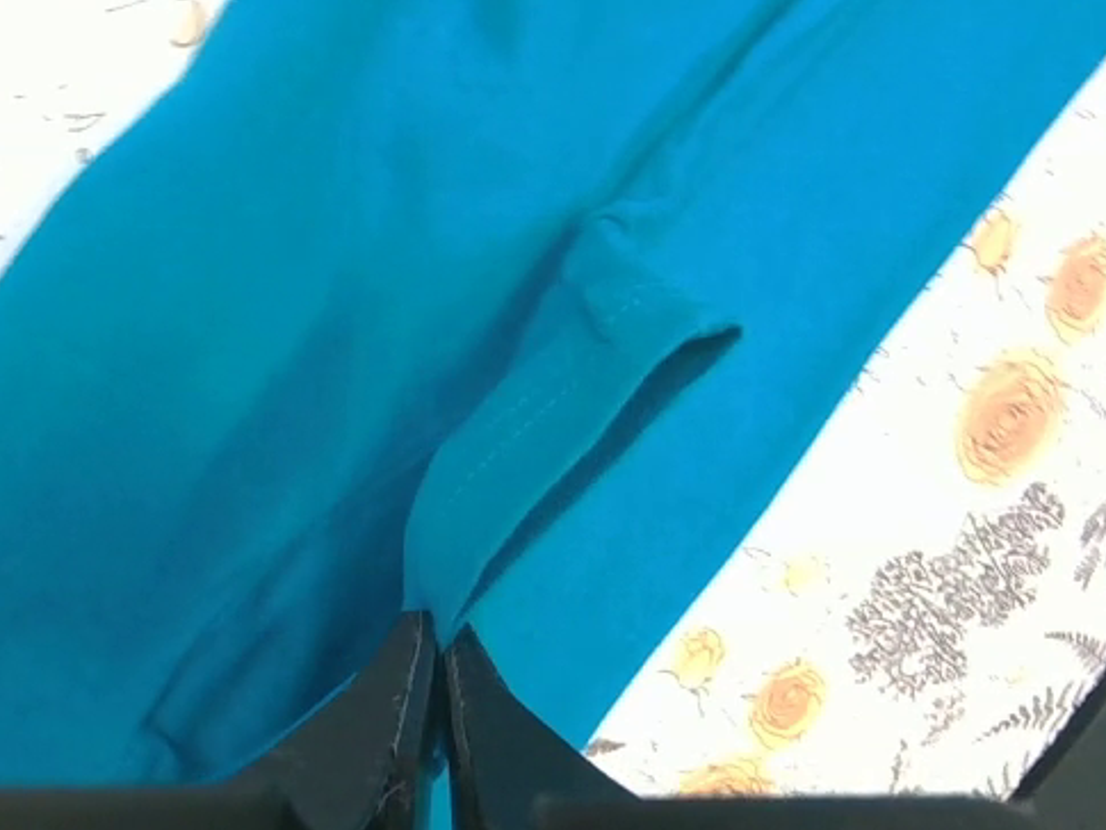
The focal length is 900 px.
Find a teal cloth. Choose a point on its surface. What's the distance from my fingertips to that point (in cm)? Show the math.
Where the fingertips would meet: at (434, 636), depth: about 14.9 cm
Teal cloth: at (514, 267), depth: about 19.3 cm
Forward = object depth - fingertip depth = 19.3 - 14.9 = 4.4 cm
Right of the fingertips: about 1.7 cm
Down from the fingertips: about -7.4 cm
Distance = sqrt(forward^2 + right^2 + down^2) = sqrt(4.4^2 + 1.7^2 + (-7.4)^2) = 8.8 cm
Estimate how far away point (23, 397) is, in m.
0.166
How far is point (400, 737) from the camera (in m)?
0.093
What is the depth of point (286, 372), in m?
0.184
